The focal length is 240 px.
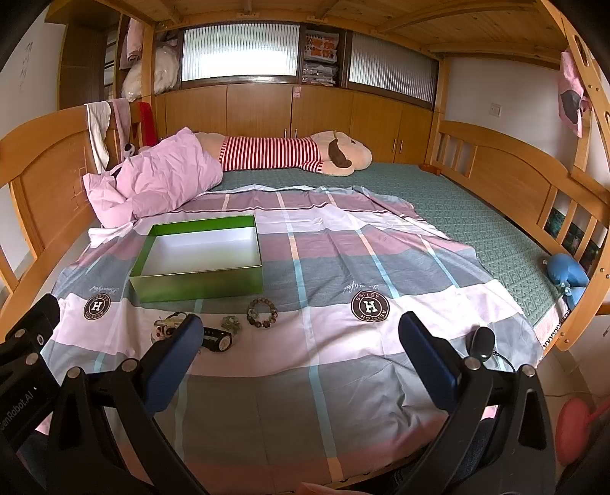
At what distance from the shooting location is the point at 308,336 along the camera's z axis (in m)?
0.390

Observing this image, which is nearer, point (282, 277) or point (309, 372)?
point (309, 372)

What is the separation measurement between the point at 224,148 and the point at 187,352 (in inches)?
46.14

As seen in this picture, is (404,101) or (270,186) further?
(404,101)

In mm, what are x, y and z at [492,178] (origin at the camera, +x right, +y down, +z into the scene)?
(1133, -411, 1006)

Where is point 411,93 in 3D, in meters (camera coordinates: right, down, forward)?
(0.806, -1.133, 1.300)

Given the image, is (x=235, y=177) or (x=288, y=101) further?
(x=288, y=101)

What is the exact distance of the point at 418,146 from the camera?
4.933 ft

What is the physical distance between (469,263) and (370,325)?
0.411 m

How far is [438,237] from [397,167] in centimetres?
95.2

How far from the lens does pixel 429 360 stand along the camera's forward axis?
75 millimetres

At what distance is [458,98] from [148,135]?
2010 mm

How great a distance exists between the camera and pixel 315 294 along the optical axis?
1.556 ft

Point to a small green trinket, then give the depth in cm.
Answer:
(231,324), 39.6 cm

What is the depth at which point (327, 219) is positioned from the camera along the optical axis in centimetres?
73.0

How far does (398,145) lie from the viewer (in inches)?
58.01

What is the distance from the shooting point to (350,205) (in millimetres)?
829

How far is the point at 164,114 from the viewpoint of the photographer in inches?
41.36

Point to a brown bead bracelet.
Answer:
[262,312]
